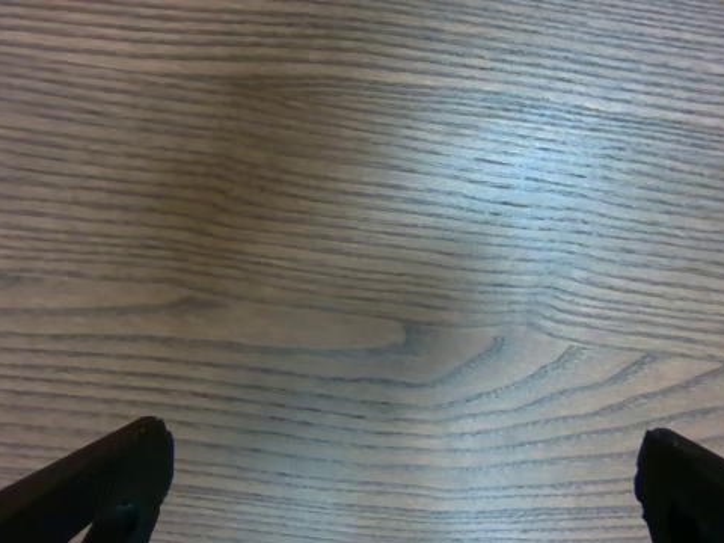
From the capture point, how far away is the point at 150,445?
0.09 meters

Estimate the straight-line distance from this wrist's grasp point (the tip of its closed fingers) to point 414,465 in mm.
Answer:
119

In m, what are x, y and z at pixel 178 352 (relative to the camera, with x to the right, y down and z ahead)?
(-0.071, 0.032, 0.199)

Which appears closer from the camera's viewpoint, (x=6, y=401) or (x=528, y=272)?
(x=528, y=272)

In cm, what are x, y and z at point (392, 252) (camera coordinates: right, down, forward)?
(1.2, -0.7, 18.6)

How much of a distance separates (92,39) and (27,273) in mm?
90

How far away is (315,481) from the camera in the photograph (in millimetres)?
207

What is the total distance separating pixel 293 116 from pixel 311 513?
162 mm

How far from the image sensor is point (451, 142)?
0.580 ft

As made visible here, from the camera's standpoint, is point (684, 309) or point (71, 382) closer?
point (684, 309)

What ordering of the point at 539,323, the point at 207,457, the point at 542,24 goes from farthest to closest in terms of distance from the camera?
the point at 207,457 > the point at 539,323 > the point at 542,24

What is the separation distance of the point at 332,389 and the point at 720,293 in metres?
0.16

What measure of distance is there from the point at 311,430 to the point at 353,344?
0.135 ft

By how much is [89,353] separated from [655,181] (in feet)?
0.75

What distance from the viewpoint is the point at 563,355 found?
189 mm

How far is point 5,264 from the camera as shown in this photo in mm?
197

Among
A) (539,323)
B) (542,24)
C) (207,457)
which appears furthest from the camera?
(207,457)

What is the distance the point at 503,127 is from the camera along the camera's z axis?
17.4 cm

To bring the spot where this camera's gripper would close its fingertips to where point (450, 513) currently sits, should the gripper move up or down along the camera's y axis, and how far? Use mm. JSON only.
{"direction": "down", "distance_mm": 70}

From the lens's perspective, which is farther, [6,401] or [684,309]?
[6,401]

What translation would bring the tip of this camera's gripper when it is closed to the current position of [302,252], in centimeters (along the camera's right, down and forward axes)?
(-3.0, -4.1, 9.4)

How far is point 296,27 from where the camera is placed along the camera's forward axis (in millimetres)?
173

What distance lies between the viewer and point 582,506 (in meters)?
0.20

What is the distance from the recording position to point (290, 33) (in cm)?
17.4

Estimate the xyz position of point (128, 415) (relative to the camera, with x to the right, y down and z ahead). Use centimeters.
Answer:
(-9.3, 5.8, 20.6)

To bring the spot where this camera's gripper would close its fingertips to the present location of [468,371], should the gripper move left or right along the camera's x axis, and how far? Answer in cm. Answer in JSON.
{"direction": "right", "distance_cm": 3.5}

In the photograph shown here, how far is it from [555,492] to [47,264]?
22.3cm
